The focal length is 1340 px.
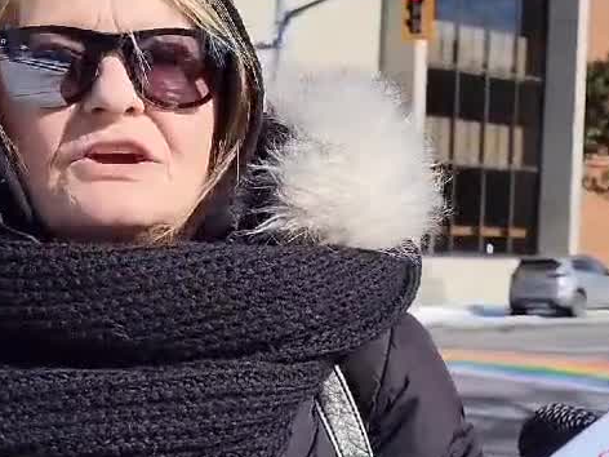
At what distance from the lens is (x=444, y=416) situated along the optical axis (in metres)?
1.77

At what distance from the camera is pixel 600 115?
38.4 meters

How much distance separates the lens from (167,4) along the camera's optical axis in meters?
1.85

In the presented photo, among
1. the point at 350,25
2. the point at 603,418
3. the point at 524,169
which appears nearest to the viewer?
the point at 603,418

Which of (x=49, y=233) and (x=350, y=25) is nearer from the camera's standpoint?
(x=49, y=233)

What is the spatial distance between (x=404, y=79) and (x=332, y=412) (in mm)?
29534

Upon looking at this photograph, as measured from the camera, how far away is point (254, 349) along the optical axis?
1.69 meters

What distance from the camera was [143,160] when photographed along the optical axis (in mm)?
1773

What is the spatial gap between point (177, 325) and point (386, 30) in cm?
2995

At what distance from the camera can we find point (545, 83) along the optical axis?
36079mm

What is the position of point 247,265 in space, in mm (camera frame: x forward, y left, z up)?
(1699, 73, -47)

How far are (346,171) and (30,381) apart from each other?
51 centimetres

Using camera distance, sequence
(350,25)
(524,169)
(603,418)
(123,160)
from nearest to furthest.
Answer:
(603,418), (123,160), (350,25), (524,169)

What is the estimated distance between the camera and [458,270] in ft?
104

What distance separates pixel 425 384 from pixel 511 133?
34.2 meters

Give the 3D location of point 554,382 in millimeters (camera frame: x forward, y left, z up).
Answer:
(14226, -2662, -1644)

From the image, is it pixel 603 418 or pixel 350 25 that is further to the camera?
pixel 350 25

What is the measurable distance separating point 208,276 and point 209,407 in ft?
0.54

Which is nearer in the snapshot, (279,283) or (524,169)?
(279,283)

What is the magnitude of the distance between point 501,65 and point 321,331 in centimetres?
3420

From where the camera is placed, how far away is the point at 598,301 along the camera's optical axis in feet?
93.9

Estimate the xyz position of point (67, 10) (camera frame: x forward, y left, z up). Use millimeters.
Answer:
(1835, 320, 293)

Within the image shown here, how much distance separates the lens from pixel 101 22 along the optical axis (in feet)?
5.99
